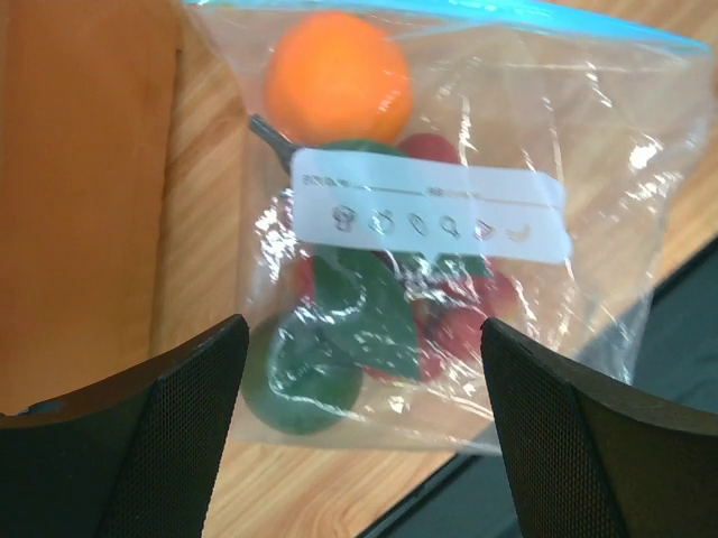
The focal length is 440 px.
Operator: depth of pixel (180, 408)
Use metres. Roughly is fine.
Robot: Close to 0.10 metres.
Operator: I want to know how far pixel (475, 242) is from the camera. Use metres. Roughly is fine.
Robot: About 0.19 metres from the camera.
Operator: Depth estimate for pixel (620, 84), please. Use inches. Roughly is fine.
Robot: 11 inches, roughly.
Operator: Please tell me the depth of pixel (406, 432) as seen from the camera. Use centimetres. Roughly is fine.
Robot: It's 29 centimetres away.
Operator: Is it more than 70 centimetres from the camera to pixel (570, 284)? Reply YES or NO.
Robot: NO
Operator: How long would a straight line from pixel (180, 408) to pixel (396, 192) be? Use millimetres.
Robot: Estimated: 119 millimetres.
